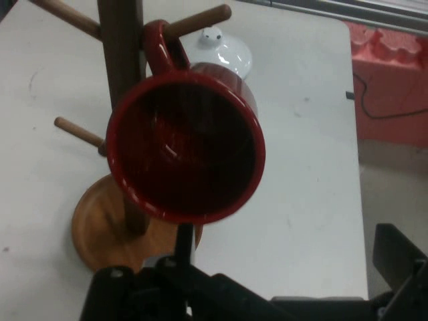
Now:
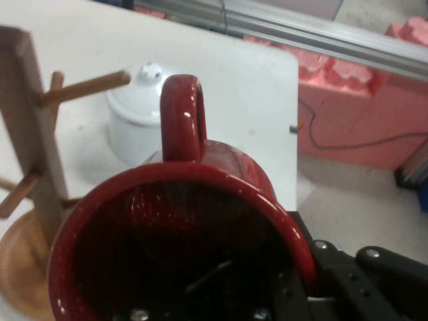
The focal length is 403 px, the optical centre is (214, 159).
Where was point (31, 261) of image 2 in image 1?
[105, 224]
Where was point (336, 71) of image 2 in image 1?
[384, 44]
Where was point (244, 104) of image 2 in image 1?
[297, 73]
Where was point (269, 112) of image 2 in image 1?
[323, 80]
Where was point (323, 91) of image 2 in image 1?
[371, 66]
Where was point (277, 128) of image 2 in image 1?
[333, 96]
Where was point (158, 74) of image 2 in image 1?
[219, 36]
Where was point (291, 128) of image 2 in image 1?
[348, 94]
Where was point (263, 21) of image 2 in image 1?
out of view
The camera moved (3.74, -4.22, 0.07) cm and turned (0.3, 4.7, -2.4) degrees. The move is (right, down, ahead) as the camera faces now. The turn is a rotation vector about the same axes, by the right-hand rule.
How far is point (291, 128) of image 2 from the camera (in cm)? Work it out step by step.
Match in image 1: (348, 94)
Lens distortion: small
Without the rotation = (348, 94) rotated by (-0.3, -4.7, 2.4) degrees = (315, 103)
Shift in y = 103 - 128 = -25 px
Pixels from centre = 103 - 159 = -56 px
Depth = (focal length * move down - pixels from centre * move ahead) / shift = (403 * (-4.22) - (-56) * 0.07) / (-25) = (-1700.66 - (-3.92)) / (-25) = -1696.74 / (-25) = 67.9 cm
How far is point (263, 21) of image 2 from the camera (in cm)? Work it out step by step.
Match in image 1: out of view, so can't triangulate
Depth by eye ≈ 97.6 cm
